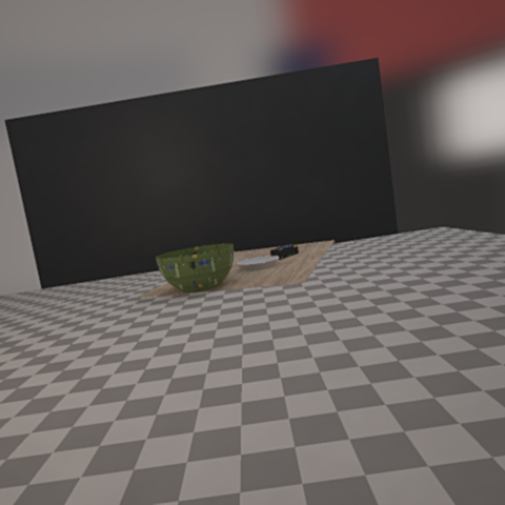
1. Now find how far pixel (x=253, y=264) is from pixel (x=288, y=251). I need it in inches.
6
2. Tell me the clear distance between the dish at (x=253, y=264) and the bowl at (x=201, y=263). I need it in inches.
2
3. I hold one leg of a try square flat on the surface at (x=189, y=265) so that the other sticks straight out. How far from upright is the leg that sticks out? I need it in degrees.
82
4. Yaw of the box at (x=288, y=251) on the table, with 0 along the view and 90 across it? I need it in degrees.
40
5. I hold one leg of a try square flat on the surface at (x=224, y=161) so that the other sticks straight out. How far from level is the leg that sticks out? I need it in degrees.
0
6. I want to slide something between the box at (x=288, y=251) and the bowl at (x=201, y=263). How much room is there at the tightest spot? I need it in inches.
7
